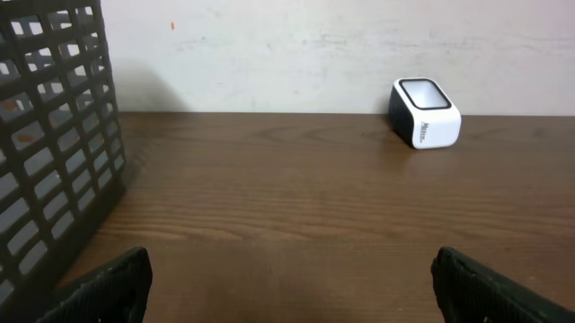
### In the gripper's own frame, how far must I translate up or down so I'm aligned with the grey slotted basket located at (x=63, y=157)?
3.6 cm down

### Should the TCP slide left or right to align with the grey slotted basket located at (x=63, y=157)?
Left

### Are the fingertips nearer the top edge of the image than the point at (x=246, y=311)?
Yes

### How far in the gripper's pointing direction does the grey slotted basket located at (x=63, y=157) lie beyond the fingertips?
16.0 cm

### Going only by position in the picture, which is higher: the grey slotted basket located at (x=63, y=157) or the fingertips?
The grey slotted basket located at (x=63, y=157)

